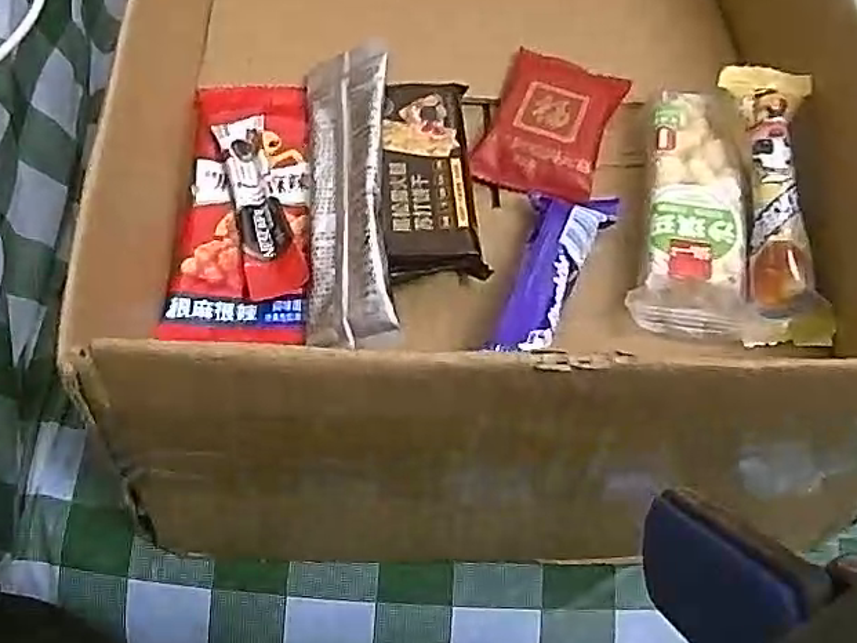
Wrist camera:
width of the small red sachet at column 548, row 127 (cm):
5.0
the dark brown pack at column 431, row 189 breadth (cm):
3.5
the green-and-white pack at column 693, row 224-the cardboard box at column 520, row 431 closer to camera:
cardboard box
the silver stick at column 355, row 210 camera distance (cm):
39.1
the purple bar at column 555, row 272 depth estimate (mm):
370
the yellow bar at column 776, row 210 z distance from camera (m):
0.372
